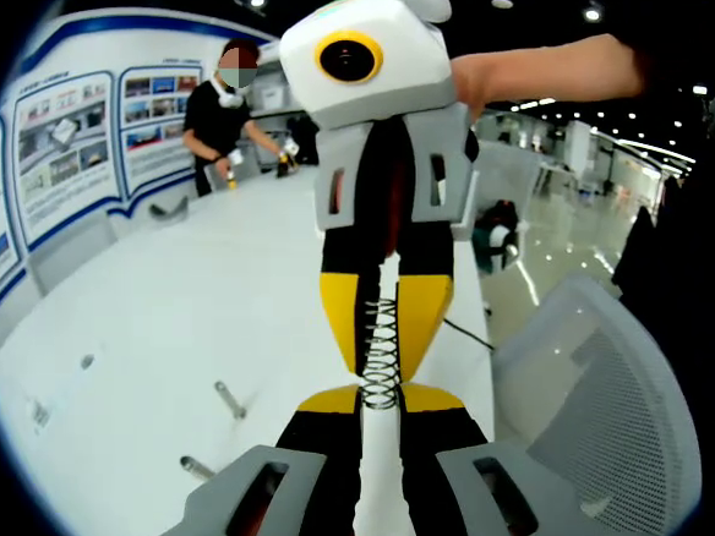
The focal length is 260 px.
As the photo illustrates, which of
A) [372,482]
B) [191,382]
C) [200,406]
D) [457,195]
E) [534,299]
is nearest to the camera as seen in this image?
[457,195]

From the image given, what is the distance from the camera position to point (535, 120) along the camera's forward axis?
3.97 meters

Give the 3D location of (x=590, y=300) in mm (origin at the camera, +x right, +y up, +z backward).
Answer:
(236, -35, -183)

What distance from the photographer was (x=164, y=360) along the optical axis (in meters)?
0.28

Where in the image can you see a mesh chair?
[601, 393]

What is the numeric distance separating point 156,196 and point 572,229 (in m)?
5.19

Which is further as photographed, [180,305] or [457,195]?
[180,305]

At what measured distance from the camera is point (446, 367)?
287 mm

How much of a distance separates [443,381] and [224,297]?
0.37 metres

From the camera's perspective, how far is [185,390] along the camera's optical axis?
24.5cm

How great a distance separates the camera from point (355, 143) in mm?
122

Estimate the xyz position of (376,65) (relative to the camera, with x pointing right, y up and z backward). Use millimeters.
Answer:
(6, 79, -79)

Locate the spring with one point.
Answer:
(378, 346)

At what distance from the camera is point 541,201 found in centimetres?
385.0

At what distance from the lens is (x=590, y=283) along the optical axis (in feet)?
0.62

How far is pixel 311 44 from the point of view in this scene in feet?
0.23

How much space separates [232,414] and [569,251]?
11.573 ft

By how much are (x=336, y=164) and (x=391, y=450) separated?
0.24 m

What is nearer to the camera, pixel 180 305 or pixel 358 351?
pixel 358 351
